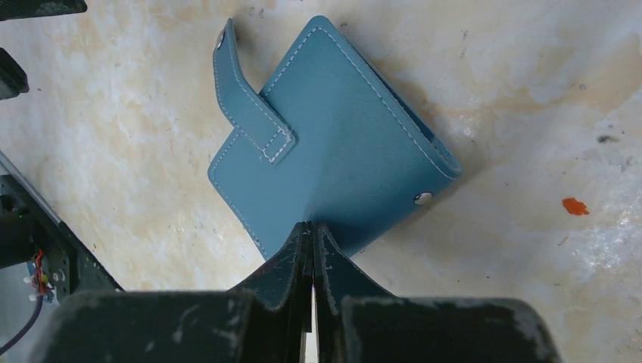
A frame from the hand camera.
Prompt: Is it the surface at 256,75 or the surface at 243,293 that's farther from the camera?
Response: The surface at 256,75.

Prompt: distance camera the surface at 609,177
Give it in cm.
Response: 9.7 cm.

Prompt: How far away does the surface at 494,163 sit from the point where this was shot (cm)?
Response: 11.4 cm.

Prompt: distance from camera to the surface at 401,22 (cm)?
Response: 12.2 cm.

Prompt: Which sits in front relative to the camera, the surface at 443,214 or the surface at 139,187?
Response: The surface at 443,214.

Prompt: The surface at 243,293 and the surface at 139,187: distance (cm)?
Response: 25.5 cm.

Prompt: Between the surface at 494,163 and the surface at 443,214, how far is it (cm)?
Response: 2.7 cm.

